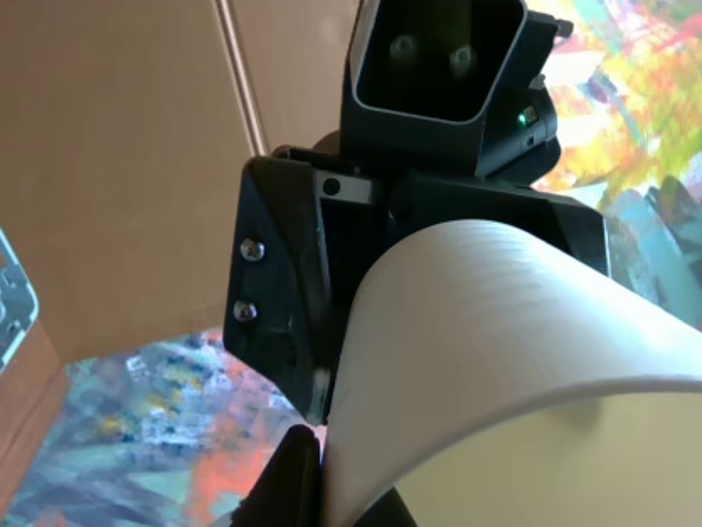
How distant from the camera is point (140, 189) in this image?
0.842m

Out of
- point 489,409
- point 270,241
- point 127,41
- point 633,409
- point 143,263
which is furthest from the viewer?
point 143,263

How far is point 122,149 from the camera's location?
32.15 inches

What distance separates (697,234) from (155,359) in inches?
39.76

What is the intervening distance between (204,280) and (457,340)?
0.884 meters

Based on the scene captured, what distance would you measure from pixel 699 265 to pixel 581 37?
48.8 cm

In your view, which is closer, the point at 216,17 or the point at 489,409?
the point at 489,409

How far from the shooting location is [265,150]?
0.854m

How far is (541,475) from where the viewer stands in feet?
0.382

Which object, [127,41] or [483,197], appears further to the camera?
[127,41]

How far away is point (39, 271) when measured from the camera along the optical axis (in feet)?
2.837

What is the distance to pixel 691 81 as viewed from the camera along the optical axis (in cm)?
91.6

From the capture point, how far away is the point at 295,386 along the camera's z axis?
13.5cm

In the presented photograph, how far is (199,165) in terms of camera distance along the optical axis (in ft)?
2.769

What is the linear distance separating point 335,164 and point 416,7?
0.055 meters

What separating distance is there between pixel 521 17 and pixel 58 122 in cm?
81.1

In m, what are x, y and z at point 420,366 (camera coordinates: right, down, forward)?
(0.009, 0.013, 0.072)

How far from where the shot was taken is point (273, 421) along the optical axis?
41.78 inches

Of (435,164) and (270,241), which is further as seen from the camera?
(435,164)

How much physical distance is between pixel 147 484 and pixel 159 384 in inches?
8.99

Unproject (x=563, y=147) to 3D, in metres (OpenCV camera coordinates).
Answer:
(0.350, -0.193, 0.919)

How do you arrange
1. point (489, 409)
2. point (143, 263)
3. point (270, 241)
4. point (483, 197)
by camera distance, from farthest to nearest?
point (143, 263)
point (483, 197)
point (270, 241)
point (489, 409)

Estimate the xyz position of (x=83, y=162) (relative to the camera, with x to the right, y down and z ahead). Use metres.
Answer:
(-0.410, -0.155, 0.814)
